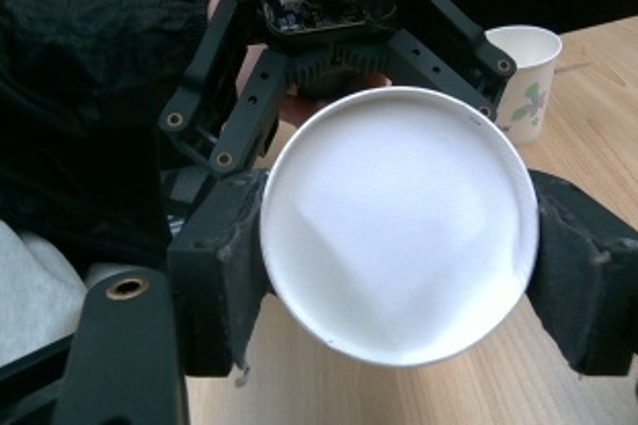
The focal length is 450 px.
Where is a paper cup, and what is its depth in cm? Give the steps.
Position in the image: (401, 220)
Endpoints: (310, 122), (489, 331)
Size in the image = √((489 - 310)² + (331 - 122)²) = 275 px
Actual size ≈ 5.1 cm
Distance from the camera = focal length × actual size / size in the image = 450 × 5.1 / 275 = 8.3 cm
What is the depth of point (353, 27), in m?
0.161
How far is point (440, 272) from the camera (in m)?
0.084
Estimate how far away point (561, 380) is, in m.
0.234
